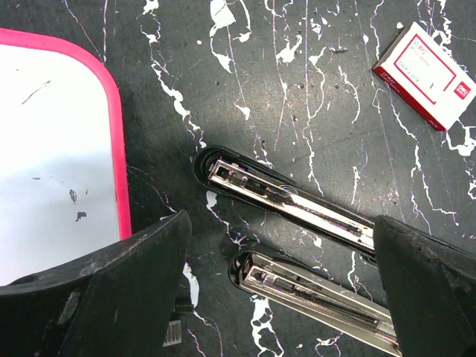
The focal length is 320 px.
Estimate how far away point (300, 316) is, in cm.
23.9
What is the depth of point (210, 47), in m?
0.20
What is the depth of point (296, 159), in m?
0.22
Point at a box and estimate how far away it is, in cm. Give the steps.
Position in the image: (418, 70)
Edge pixels: (392, 44), (463, 111)
Span in the image = √((463 - 392)² + (111 - 44)²) = 98 px
Real span ≈ 7.0 cm
Depth = focal length · real span / span in the image = 320 · 7.0 / 98 = 22.9 cm
